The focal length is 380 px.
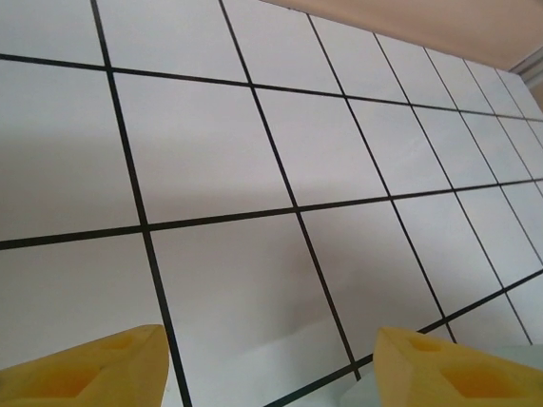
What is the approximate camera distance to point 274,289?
212mm

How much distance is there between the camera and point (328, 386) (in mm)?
203

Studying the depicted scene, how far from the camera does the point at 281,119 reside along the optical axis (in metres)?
0.277

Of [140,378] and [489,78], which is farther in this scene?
[489,78]

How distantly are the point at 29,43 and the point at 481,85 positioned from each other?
1.811ft

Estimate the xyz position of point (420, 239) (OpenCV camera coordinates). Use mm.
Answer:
(120, 29, 304)

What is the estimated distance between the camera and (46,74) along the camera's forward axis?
7.68 inches

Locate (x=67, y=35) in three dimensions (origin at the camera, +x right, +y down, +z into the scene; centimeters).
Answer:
(-11.7, -9.6, 21.2)

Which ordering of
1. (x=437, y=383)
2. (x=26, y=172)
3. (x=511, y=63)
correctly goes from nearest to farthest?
(x=437, y=383) → (x=26, y=172) → (x=511, y=63)

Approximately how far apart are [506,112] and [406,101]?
0.805 ft

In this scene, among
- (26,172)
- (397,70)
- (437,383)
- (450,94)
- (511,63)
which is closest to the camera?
(437,383)

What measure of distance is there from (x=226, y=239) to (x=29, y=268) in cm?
9.4

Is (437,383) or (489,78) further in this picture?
(489,78)

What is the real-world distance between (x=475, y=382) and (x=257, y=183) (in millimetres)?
180

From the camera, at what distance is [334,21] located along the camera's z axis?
38.5 cm

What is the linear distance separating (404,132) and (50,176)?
0.999 feet

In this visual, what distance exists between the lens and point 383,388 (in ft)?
0.292

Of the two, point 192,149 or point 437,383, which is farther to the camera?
point 192,149

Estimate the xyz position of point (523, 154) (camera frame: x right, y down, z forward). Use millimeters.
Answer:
(338, -65, 505)

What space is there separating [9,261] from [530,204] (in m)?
0.508

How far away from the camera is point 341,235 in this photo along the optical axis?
25.8 cm

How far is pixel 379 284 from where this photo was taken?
0.257 m

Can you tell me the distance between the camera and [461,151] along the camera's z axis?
41.1 cm
